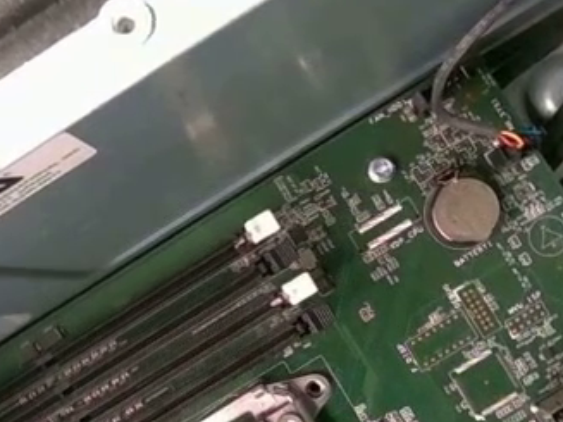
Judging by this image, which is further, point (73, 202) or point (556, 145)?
point (556, 145)

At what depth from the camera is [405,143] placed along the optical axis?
21.2 cm

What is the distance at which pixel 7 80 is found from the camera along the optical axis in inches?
2.49

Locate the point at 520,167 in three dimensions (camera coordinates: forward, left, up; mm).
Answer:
(211, -73, 13)

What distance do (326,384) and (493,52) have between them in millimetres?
120

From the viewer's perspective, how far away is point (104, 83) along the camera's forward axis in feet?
0.208

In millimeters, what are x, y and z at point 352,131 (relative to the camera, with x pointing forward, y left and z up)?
(212, -21, 24)

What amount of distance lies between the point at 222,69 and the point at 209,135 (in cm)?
3.2

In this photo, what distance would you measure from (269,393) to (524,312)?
3.20 inches

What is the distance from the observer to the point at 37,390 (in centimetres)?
20.6

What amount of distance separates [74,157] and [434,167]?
131mm

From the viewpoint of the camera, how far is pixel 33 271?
0.517ft

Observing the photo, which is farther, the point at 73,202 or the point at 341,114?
the point at 341,114

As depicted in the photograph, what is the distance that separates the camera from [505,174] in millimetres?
211

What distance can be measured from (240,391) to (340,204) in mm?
65

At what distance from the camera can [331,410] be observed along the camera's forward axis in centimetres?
20.5

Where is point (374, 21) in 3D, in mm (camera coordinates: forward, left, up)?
(134, -18, 36)

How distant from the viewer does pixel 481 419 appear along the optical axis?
20.3cm

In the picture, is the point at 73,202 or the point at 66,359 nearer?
the point at 73,202

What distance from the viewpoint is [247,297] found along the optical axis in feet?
0.671

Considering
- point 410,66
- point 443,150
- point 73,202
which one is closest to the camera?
point 73,202

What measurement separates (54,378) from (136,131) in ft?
0.404

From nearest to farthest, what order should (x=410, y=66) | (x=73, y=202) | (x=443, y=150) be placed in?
(x=73, y=202), (x=410, y=66), (x=443, y=150)
